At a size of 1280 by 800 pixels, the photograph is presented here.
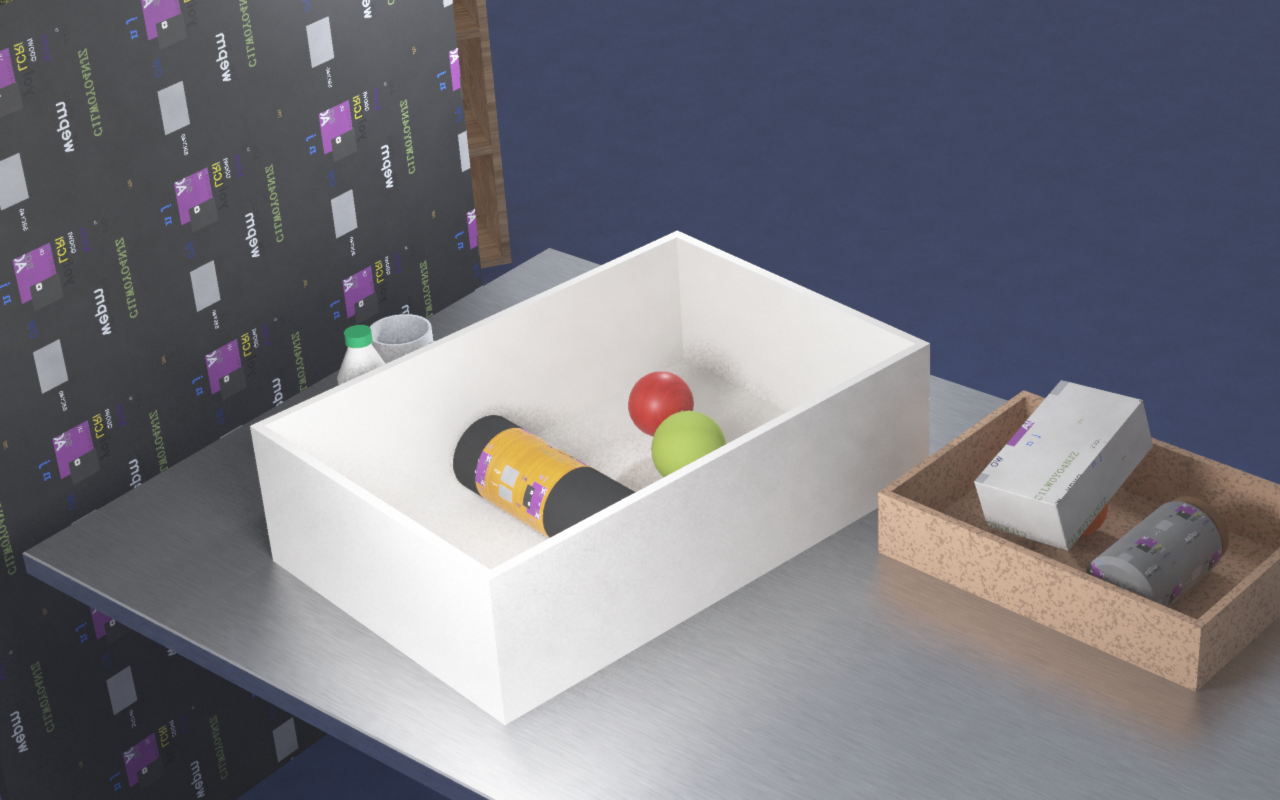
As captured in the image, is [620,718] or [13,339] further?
[13,339]

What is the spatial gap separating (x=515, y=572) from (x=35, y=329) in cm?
79.0

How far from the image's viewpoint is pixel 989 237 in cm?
443.6

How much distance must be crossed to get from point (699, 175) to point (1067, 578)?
8.511 ft

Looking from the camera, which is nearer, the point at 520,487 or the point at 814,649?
the point at 814,649

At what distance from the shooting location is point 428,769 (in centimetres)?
217.8

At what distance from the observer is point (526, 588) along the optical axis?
2.17m

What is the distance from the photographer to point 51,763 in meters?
2.86

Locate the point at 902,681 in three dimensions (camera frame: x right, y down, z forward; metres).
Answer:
(0.254, 0.273, 2.241)

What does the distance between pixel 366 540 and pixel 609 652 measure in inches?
10.45

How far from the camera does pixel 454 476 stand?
260.5cm

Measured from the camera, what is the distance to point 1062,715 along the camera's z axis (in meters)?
2.18

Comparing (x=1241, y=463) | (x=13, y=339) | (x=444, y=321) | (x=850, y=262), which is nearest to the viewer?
(x=13, y=339)

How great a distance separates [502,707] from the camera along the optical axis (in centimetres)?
221.1

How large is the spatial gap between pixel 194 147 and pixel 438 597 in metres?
0.79

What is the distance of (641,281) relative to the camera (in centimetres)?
270.1

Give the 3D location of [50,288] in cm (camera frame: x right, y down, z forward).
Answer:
(-67.3, -12.7, 264.1)

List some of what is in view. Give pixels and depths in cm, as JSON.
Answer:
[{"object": "bottle", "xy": [531, 476], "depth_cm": 244.9}, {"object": "jar", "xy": [1165, 551], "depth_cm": 226.7}]
